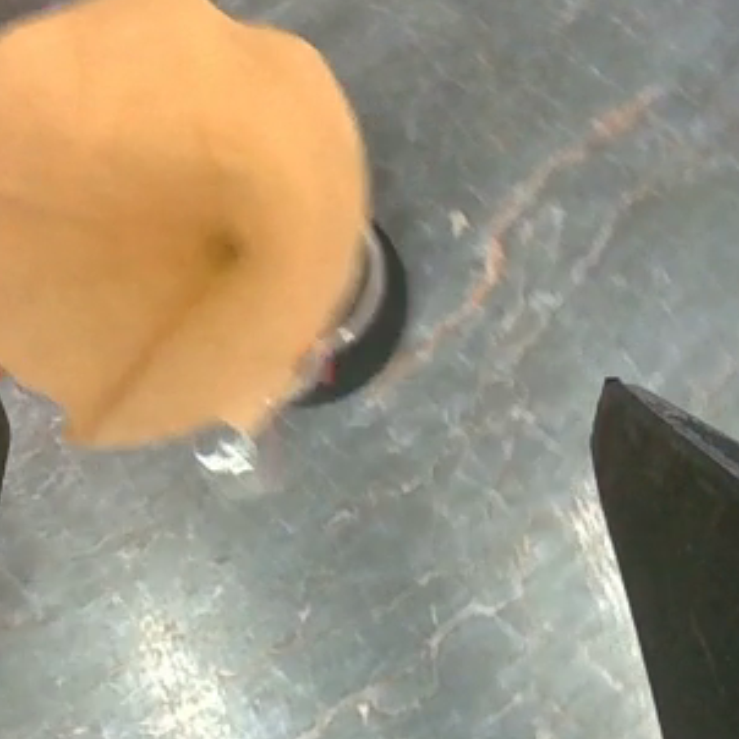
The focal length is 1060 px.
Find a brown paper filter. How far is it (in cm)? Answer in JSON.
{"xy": [138, 179], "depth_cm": 29.6}
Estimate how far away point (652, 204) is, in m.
0.44
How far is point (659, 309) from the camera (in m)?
0.43
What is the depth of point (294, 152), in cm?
26.6
